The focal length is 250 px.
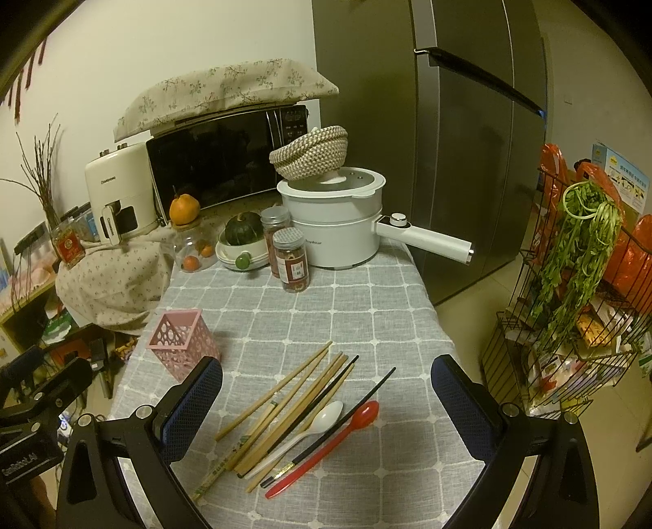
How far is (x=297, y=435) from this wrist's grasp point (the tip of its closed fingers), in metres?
0.214

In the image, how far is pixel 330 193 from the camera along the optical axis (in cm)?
43.3

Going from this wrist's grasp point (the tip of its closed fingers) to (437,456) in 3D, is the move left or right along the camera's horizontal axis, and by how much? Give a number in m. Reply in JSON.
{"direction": "right", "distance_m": 0.132}

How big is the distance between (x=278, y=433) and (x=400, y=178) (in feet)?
2.104

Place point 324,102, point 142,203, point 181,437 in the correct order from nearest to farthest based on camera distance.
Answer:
1. point 181,437
2. point 142,203
3. point 324,102

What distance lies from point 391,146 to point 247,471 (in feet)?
2.478

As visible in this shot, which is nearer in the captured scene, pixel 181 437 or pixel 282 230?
pixel 181 437

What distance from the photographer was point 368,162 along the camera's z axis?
27.95 inches

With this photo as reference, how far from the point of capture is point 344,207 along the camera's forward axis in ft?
1.469

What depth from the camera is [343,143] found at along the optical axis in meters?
0.460

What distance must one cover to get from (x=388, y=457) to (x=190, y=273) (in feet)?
1.943

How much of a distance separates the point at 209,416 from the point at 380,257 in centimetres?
47.7

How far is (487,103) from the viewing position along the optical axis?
1.456ft

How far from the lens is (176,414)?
65mm

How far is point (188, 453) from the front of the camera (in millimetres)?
245

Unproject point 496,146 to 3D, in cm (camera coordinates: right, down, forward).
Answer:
(51.1, -42.5, 54.8)

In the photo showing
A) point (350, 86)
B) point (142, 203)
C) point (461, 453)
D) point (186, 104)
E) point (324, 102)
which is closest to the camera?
point (461, 453)

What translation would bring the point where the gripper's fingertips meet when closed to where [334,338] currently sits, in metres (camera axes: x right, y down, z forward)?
(0.009, 0.050, 0.279)

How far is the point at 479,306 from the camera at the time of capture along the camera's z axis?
85.7 centimetres

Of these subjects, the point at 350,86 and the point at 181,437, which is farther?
the point at 350,86

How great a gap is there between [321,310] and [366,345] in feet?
0.369

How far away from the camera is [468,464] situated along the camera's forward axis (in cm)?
21.5

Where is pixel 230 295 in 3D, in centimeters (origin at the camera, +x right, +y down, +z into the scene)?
(-20.5, 1.9, 50.3)

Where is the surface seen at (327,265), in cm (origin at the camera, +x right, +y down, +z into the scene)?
(-0.1, -4.4, 53.8)

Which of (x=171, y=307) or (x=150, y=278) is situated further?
(x=150, y=278)

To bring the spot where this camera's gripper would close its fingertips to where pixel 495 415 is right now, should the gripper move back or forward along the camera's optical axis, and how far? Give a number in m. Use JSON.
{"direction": "back", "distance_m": 0.068}

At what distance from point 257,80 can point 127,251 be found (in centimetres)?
59.8
